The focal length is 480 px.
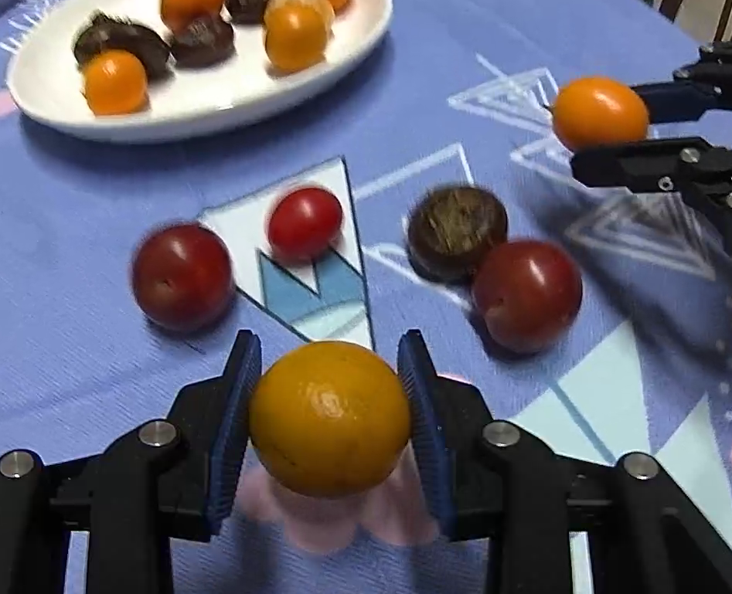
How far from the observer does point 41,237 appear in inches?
7.51

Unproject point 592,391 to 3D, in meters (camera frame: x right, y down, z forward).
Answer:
(0.085, 0.038, 0.164)

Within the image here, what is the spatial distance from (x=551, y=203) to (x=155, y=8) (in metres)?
0.321

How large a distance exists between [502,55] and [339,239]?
0.188 metres

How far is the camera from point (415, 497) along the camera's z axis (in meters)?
0.145

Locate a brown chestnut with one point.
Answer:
(456, 232)

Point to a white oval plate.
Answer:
(211, 106)

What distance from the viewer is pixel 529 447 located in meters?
0.079

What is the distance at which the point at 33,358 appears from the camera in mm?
160

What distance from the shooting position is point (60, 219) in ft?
0.645

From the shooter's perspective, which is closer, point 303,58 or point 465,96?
point 303,58

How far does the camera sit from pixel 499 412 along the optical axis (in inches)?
6.32

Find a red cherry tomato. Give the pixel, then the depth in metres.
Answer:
(305, 224), 0.176 metres

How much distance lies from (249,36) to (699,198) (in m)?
0.277

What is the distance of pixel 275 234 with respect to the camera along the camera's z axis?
0.178m

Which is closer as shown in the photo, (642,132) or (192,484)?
(192,484)

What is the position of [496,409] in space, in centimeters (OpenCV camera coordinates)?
(4.6, 4.1, 16.1)

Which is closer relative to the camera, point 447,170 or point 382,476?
point 382,476

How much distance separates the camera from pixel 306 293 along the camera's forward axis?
0.184 metres

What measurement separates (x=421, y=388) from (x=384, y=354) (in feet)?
0.238

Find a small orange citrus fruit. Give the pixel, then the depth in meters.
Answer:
(331, 419), 0.093 meters
